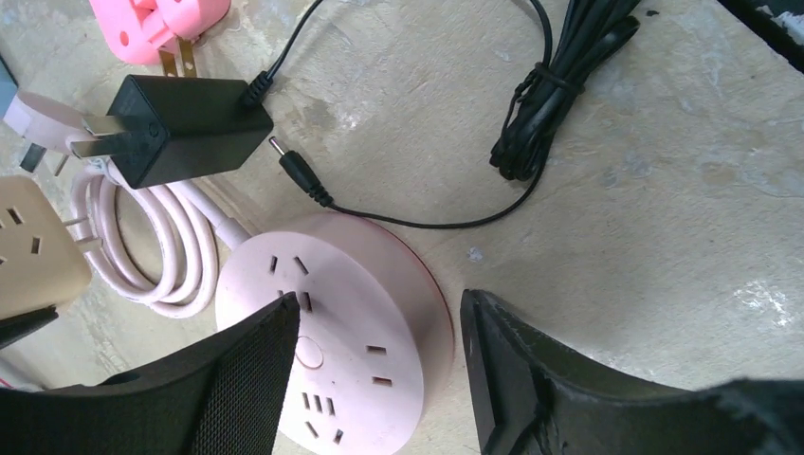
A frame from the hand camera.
If the camera pans right, does the pink plug at (143, 24) leave the frame earlier or later than whatever is at the centre right now? Answer: earlier
Which direction of camera yaw, right or left, would bring the pink plug at (143, 24) closer to the middle of the image? Answer: left
